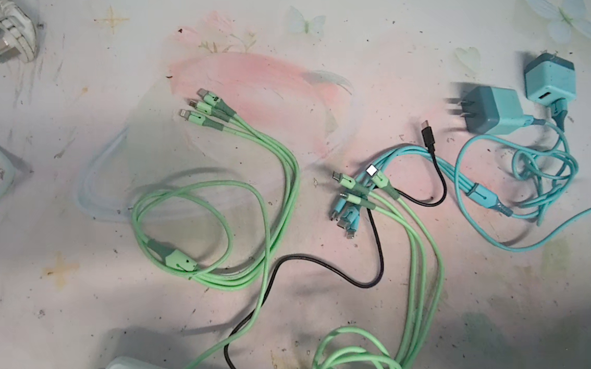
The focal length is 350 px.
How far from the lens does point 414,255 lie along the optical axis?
1.073 feet

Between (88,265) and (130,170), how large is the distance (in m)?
0.076

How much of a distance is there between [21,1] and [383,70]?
357 millimetres

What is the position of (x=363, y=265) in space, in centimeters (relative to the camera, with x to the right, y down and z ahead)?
(5.6, 6.6, 31.0)

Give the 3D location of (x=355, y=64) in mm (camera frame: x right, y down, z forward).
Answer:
(59, -116, 387)

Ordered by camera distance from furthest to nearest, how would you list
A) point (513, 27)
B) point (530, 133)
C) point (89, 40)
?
point (513, 27)
point (530, 133)
point (89, 40)

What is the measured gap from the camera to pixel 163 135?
0.292m

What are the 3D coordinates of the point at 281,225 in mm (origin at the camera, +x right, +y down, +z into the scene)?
(-14, 34, 296)

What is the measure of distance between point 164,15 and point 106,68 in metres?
0.079

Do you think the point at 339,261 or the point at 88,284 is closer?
the point at 88,284

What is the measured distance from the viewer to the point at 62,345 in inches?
8.58

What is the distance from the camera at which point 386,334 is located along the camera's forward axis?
295mm

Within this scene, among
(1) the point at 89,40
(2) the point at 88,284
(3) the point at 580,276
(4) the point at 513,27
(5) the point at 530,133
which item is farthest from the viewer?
(4) the point at 513,27

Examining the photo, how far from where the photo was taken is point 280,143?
1.058ft

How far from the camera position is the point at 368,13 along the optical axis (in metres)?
0.420

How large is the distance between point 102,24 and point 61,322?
0.246 metres

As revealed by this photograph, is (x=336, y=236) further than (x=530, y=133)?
No

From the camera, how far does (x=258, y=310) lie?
0.875ft

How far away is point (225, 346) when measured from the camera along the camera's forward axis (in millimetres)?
251

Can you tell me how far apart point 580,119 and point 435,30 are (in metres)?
0.196

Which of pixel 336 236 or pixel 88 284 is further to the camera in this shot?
pixel 336 236

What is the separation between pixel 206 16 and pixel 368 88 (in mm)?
179

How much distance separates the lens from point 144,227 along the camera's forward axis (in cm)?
26.1
